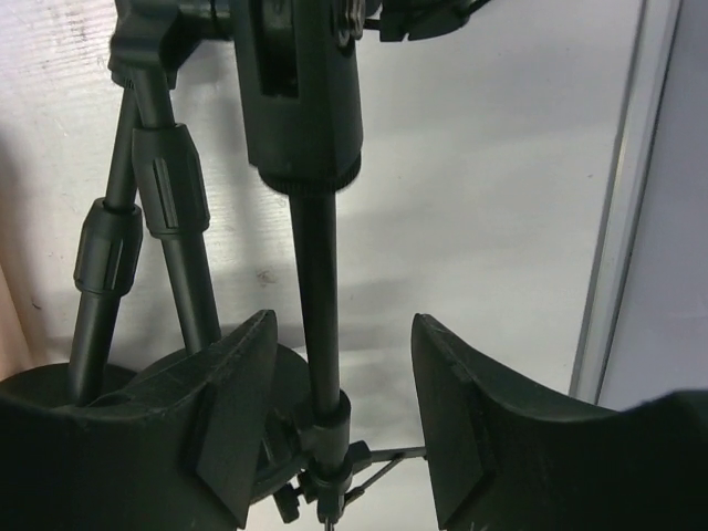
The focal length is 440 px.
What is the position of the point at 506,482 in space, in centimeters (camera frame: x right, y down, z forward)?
(2.2, 3.1, 6.1)

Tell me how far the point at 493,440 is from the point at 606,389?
294 mm

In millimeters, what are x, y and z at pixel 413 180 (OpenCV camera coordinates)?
(30, -41, 215)

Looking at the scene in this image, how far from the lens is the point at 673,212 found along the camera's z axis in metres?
0.225

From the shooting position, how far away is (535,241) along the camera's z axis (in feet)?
0.760

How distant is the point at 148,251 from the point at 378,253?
0.127m

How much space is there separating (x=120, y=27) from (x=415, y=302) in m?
0.189

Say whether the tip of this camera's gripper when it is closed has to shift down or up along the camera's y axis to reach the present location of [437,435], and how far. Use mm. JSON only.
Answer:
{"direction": "down", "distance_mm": 21}

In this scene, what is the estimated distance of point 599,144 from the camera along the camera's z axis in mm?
205

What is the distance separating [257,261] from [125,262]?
6.8cm

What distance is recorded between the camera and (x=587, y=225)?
0.227 meters

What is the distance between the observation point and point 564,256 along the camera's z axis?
0.236 metres

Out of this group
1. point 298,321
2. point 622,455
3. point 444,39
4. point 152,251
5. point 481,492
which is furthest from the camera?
point 298,321

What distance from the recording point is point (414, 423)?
1.021ft

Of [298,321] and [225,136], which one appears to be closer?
[225,136]

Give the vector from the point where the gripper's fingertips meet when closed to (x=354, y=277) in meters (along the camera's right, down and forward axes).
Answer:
(0.004, -0.011, 0.097)

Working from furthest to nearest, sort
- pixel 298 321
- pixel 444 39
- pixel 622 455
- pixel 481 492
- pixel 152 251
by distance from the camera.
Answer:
pixel 298 321 → pixel 152 251 → pixel 444 39 → pixel 481 492 → pixel 622 455

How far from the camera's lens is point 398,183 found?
0.216 meters

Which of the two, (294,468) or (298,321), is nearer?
(294,468)

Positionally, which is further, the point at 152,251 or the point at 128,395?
the point at 152,251

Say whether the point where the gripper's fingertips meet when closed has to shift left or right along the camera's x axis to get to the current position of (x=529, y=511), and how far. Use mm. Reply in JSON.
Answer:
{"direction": "right", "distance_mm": 27}

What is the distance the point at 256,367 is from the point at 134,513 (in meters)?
0.054

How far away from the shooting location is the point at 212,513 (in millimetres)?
80

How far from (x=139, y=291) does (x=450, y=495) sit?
222mm

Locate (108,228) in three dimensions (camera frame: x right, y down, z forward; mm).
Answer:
(-103, -15, 184)

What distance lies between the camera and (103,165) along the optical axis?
0.700ft

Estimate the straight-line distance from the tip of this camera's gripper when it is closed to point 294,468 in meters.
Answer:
0.090
